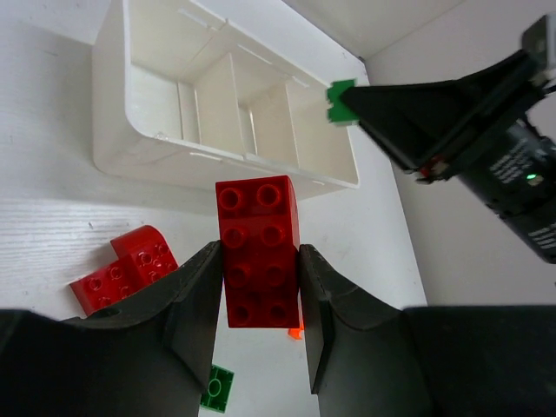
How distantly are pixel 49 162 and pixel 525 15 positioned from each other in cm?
86.2

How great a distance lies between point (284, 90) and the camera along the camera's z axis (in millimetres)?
403

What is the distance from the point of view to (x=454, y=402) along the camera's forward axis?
0.030 metres

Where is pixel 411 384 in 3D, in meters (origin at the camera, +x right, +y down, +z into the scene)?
(0.015, 0.019, 0.038)

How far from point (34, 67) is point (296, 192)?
10.81 inches

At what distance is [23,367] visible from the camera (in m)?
0.035

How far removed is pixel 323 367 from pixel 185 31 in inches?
12.71

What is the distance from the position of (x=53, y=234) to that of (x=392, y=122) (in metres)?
0.261

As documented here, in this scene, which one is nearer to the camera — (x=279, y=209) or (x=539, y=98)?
(x=279, y=209)

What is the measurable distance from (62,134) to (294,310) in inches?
9.62

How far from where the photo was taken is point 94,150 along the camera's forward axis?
27.9cm

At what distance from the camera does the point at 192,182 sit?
0.328m

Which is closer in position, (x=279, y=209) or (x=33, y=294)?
(x=279, y=209)

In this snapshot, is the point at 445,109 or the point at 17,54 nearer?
the point at 445,109

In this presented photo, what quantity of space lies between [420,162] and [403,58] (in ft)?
2.323

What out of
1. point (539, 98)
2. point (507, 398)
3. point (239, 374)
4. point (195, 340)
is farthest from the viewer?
point (239, 374)

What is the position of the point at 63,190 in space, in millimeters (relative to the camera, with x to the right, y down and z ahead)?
(-165, -17, 258)

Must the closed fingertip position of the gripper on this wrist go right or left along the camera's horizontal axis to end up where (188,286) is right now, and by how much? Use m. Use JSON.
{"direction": "left", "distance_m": 0.019}

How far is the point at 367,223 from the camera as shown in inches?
24.59

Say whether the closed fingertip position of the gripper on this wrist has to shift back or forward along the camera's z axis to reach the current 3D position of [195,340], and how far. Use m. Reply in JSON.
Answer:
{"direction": "back", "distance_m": 0.057}

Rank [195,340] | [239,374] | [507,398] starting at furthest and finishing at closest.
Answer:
1. [239,374]
2. [195,340]
3. [507,398]

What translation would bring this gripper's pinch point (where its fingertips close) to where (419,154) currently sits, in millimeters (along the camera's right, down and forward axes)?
(106, -59, 94)

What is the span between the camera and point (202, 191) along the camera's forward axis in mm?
358

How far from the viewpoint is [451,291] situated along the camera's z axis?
749 mm

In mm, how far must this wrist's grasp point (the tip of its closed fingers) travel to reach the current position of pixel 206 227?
212

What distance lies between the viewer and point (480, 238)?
2.340 feet

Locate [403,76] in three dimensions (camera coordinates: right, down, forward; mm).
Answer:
(303, -334, 826)
